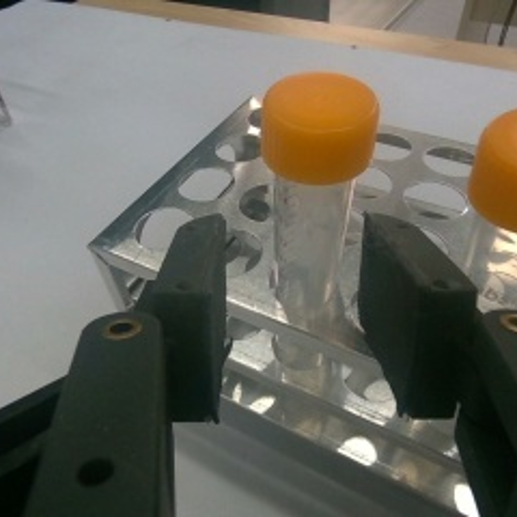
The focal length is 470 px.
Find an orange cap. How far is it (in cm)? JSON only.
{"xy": [319, 123], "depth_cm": 7.9}
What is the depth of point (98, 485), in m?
0.050
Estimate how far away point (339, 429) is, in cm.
15.7
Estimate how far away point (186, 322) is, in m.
0.078
